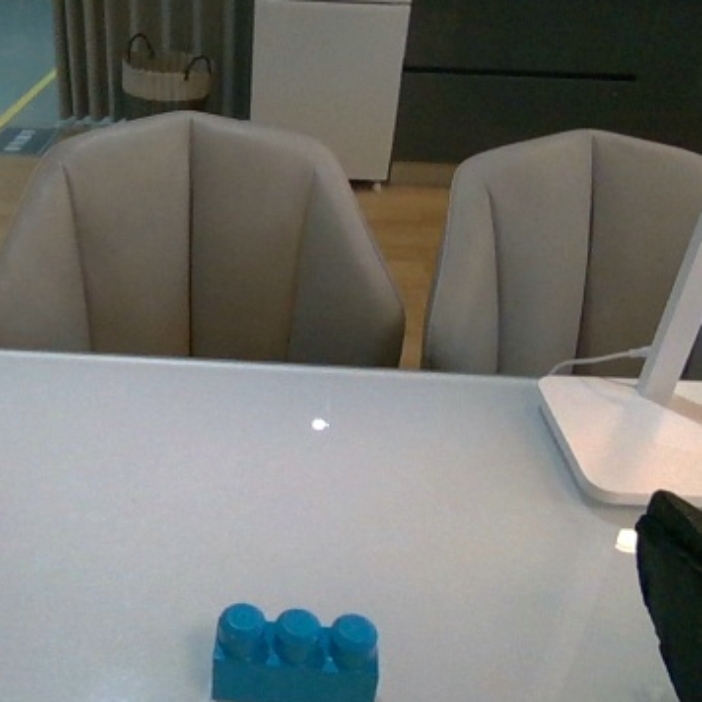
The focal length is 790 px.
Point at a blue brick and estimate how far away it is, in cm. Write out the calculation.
Pixel: (286, 663)
Edges: (216, 650), (376, 667)
Size in the image = sqrt((376 - 216)^2 + (667 - 650)^2) = 161 px
Real size ≈ 9.2 cm
Depth = focal length * real size / size in the image = 790 * 9.2 / 161 = 45.1 cm
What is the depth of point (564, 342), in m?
0.921
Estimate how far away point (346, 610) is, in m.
0.538
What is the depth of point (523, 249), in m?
0.891
